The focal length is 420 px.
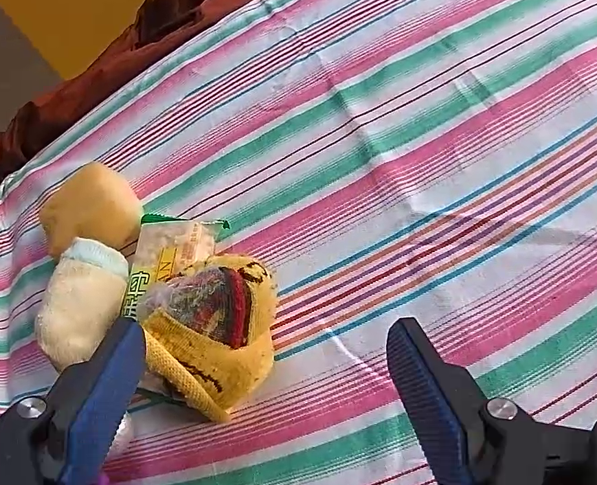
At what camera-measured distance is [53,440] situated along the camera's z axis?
66 mm

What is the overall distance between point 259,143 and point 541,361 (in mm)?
200

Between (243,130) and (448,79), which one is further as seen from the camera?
(243,130)

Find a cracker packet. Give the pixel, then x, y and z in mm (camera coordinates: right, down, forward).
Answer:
[172, 251], at (-69, 6, 223)

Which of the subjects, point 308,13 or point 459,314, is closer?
point 459,314

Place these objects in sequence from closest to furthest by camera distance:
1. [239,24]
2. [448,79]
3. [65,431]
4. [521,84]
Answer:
1. [65,431]
2. [521,84]
3. [448,79]
4. [239,24]

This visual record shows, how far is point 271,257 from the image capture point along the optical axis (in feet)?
0.73

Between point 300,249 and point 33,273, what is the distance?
22.8 cm

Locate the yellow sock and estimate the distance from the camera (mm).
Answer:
(220, 347), 163 mm

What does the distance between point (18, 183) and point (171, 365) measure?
13.00 inches

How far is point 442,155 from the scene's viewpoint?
8.16 inches

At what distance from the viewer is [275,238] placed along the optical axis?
0.742 feet

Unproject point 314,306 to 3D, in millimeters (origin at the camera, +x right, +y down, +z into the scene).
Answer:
(8, 31, 202)

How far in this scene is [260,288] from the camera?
6.70 inches

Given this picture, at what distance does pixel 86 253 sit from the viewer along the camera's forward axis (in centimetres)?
20.7

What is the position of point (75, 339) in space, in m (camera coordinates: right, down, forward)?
(-0.114, 0.053, 0.193)

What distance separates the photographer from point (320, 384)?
0.605 feet

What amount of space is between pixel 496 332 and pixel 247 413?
0.389ft

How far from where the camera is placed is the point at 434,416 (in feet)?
0.28
